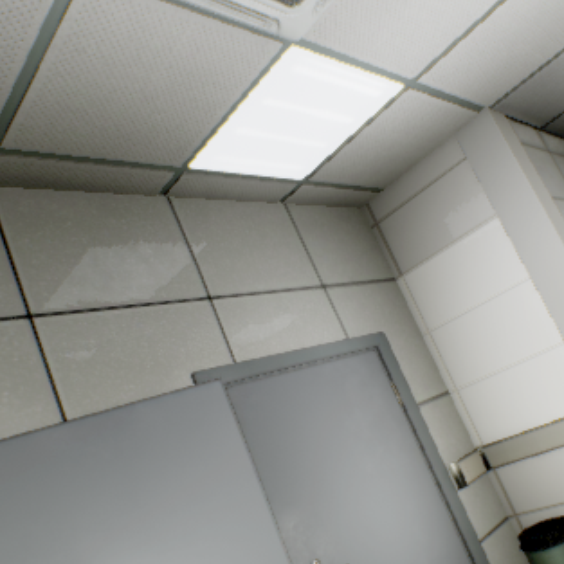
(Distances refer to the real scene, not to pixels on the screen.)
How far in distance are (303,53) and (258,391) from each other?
1764mm

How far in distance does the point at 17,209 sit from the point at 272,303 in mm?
1525

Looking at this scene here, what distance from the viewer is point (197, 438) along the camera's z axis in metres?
2.50

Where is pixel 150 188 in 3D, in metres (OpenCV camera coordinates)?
(-0.74, -0.52, 3.38)

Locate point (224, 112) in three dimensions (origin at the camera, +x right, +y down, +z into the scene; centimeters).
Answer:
(-28, -85, 298)

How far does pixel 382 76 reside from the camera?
10.6 feet

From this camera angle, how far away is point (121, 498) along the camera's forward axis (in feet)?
7.37

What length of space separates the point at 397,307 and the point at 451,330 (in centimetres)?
46

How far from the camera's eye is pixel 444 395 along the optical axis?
4.35m

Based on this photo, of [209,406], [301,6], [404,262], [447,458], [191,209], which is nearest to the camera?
[301,6]

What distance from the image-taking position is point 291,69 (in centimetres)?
287

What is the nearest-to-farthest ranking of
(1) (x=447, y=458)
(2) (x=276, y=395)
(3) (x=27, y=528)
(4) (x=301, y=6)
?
(3) (x=27, y=528), (4) (x=301, y=6), (2) (x=276, y=395), (1) (x=447, y=458)

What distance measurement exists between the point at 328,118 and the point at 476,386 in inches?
89.7

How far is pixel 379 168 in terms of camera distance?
4301 millimetres

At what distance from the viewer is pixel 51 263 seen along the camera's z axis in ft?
9.29

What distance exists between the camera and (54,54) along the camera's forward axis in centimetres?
227

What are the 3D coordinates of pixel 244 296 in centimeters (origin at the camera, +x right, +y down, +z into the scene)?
(-22, 10, 353)

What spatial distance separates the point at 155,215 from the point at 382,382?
186 centimetres

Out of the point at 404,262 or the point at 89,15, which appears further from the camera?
the point at 404,262

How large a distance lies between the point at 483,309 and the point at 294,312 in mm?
1474

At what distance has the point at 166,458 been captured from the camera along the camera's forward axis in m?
2.40

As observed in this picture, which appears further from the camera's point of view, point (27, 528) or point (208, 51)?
point (208, 51)
